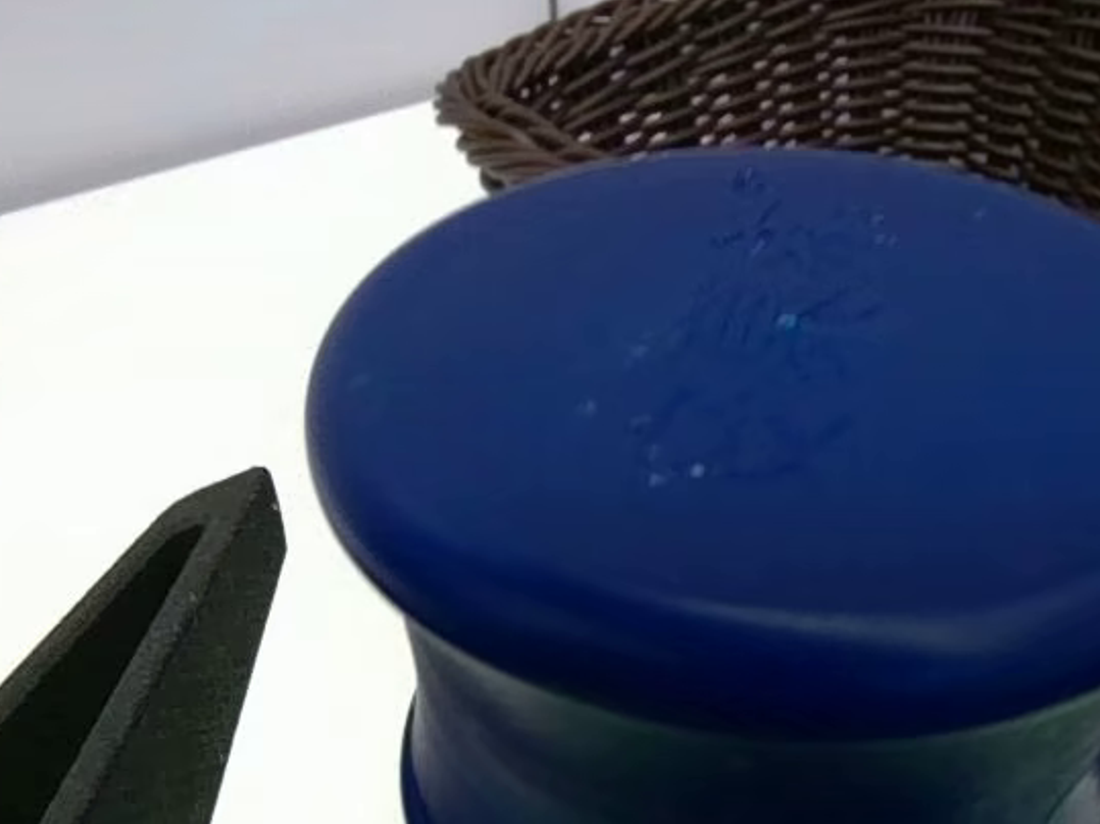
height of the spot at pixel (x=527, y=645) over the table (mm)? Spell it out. one hundred seventy-eight millimetres
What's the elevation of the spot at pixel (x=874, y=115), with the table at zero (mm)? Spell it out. sixty-two millimetres
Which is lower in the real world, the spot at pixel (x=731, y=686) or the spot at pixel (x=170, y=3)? the spot at pixel (x=170, y=3)
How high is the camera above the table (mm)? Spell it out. two hundred sixteen millimetres
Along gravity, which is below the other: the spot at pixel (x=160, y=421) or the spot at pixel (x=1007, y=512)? the spot at pixel (x=160, y=421)
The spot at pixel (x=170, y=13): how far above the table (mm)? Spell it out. fifty-two millimetres
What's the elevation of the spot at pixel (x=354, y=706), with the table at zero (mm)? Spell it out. zero millimetres
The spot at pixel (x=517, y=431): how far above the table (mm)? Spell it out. one hundred eighty-two millimetres
